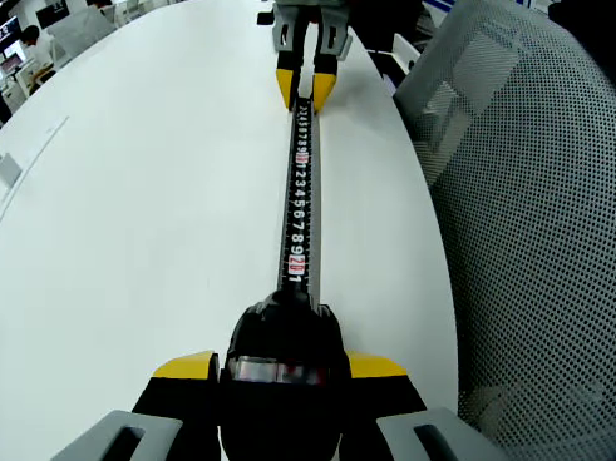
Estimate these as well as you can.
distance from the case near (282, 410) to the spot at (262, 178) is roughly 19 centimeters
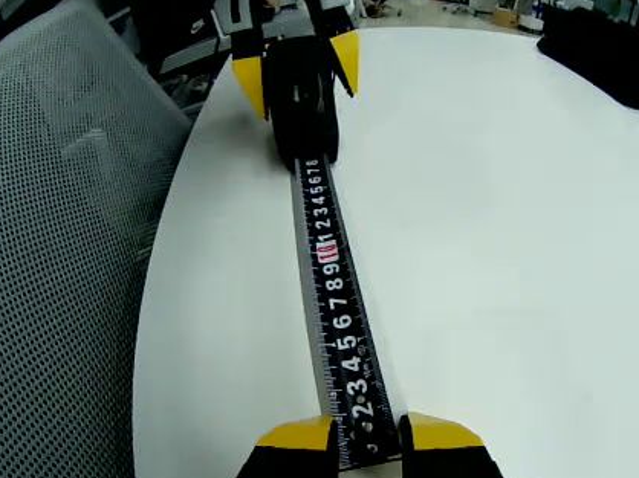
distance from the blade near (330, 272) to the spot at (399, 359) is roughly 5 centimeters
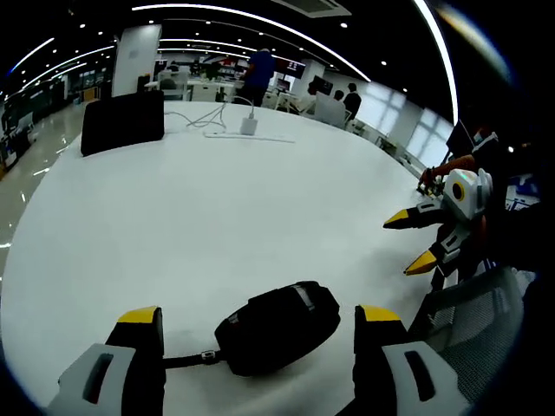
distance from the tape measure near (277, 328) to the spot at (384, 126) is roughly 596 centimeters
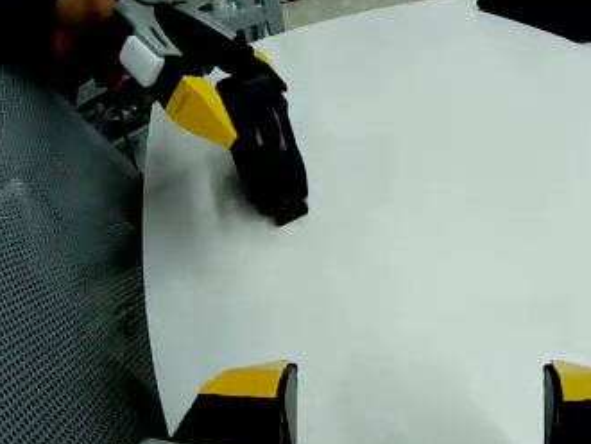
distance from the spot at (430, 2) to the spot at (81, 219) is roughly 66 centimeters
